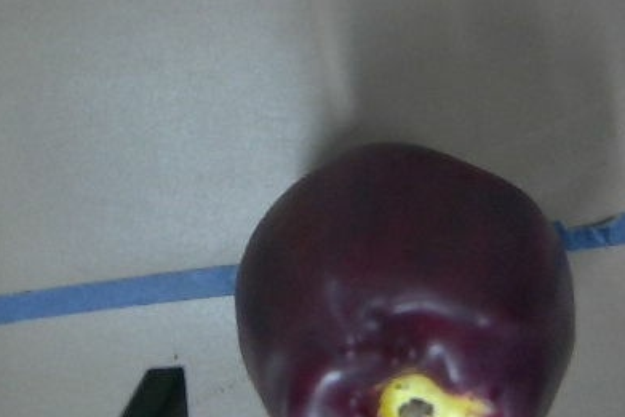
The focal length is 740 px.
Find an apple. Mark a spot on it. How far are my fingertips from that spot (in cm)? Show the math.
Where the fingertips would meet: pixel (407, 379), depth ~ 16.0 cm
Apple: pixel (405, 291), depth ~ 14.6 cm
Forward = object depth - fingertip depth = 14.6 - 16.0 = -1.4 cm
Right of the fingertips ~ -0.2 cm
Down from the fingertips ~ -2.2 cm
Distance = sqrt(forward**2 + right**2 + down**2) = sqrt((-1.4)**2 + (-0.2)**2 + (-2.2)**2) = 2.6 cm
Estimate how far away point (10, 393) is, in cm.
24.7
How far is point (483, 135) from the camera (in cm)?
20.5
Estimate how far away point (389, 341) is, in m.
0.14
